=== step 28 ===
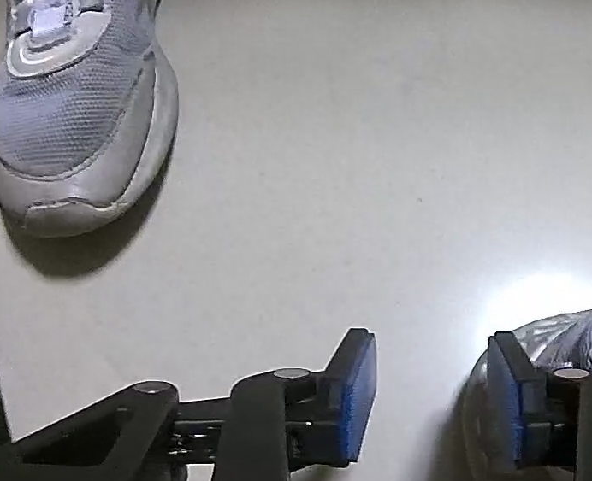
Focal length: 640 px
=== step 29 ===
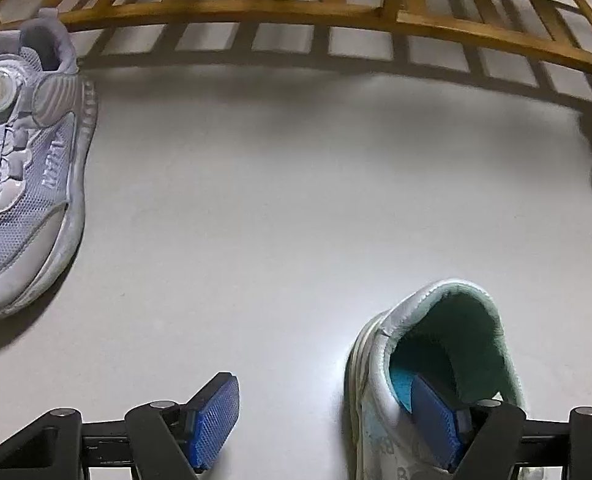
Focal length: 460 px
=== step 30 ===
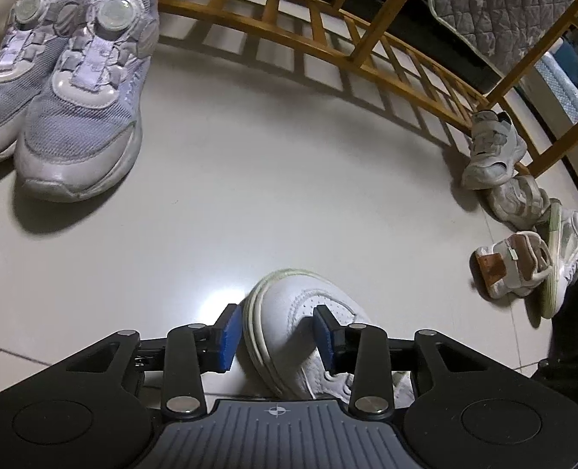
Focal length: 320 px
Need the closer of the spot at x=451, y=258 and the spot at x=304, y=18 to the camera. The spot at x=451, y=258
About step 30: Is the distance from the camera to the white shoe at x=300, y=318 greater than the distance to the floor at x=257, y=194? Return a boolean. False
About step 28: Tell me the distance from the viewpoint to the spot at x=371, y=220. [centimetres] 23.6 cm
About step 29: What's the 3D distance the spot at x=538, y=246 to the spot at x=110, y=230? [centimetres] 27.4 cm
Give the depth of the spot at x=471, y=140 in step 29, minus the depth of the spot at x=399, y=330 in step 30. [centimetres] 7.4 cm
